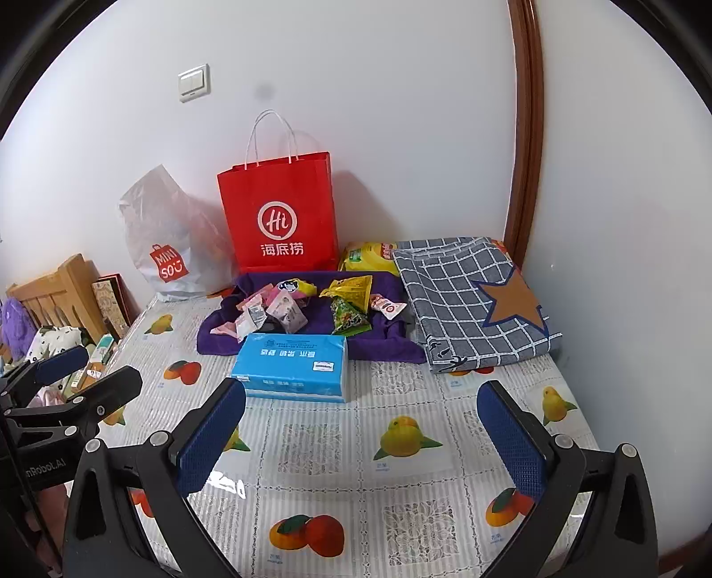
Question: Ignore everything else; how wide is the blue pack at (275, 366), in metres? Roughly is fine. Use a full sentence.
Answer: To fit around the blue pack at (275, 366), the fingers should spread 0.09 metres.

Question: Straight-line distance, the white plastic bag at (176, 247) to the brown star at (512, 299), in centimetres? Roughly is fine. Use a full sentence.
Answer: The distance separating the white plastic bag at (176, 247) and the brown star at (512, 299) is roughly 70 centimetres.

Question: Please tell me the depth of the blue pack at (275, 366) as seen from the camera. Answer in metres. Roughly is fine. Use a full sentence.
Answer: The camera sees the blue pack at (275, 366) at a depth of 0.35 metres.

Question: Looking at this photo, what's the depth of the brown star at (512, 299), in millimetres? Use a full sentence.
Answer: From the lens, the brown star at (512, 299) is about 479 millimetres away.

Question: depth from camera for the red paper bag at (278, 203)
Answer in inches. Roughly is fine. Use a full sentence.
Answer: The red paper bag at (278, 203) lies at roughly 20 inches from the camera.

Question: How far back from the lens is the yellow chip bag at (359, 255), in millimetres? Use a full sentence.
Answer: From the lens, the yellow chip bag at (359, 255) is about 605 millimetres away.

